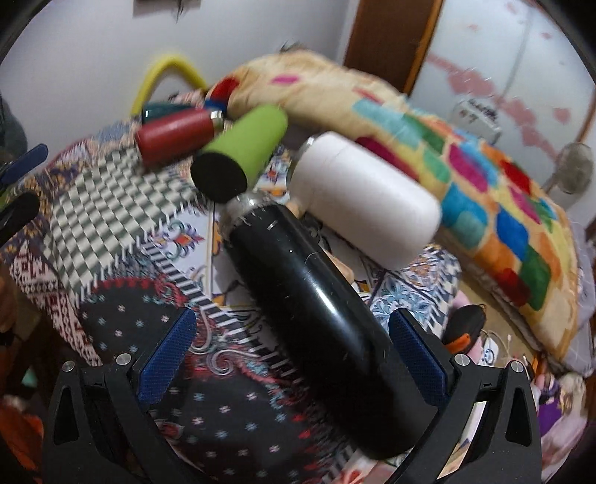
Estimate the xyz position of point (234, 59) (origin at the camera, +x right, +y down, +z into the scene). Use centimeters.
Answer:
(-38.9, -129.0, 115.5)

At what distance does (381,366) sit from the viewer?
0.343 feet

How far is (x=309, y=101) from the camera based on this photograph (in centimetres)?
44.7

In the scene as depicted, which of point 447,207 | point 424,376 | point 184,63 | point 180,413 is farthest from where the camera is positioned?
point 184,63

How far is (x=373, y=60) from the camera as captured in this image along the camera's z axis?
5.871 ft

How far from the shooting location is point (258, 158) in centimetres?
23.0

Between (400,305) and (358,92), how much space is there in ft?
1.855

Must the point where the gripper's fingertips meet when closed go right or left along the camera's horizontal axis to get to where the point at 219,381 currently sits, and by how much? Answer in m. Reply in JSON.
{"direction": "left", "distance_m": 0.053}

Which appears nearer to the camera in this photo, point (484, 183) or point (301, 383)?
point (301, 383)

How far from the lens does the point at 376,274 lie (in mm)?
218

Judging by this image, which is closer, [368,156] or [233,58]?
[368,156]

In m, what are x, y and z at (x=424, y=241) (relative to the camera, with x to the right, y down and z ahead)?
(0.106, -0.005, 0.161)

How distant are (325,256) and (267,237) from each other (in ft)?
0.128

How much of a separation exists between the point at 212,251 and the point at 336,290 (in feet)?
0.417

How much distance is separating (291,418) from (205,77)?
1.647 metres

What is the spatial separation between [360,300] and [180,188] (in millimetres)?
234

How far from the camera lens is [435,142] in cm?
48.7

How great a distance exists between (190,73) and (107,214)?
4.273 feet

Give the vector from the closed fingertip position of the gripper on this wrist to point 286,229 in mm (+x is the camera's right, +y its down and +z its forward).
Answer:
(-4, -47, 17)

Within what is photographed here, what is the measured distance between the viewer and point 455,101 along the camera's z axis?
1.190 meters

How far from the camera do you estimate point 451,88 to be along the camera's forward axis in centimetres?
114.3

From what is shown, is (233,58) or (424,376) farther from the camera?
(233,58)

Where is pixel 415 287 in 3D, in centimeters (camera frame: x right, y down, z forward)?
(13.1, 4.2, 21.5)

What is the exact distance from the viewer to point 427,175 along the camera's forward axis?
0.422 m

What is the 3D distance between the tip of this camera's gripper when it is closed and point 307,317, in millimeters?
11

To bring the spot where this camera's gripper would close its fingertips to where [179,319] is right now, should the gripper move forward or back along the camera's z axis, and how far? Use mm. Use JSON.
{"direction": "back", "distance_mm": 33}

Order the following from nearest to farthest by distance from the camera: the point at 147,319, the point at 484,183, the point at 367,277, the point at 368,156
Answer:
the point at 147,319
the point at 368,156
the point at 367,277
the point at 484,183
